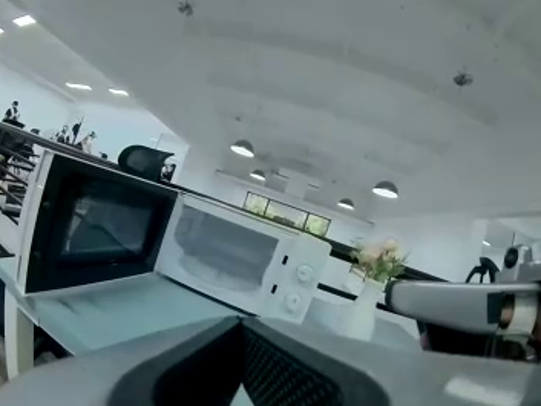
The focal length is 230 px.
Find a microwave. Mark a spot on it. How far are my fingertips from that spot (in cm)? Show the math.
Where the fingertips would meet: at (255, 307), depth: about 11.0 cm
Microwave: at (261, 267), depth: about 56.3 cm
Ahead = object depth - fingertip depth = 56.3 - 11.0 = 45.3 cm
Right of the fingertips: about 4.7 cm
Down from the fingertips: about 11.1 cm
Distance = sqrt(ahead^2 + right^2 + down^2) = sqrt(45.3^2 + 4.7^2 + 11.1^2) = 46.9 cm
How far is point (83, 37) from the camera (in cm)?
204.9
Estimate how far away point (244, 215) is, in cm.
57.4
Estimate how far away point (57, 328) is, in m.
0.278
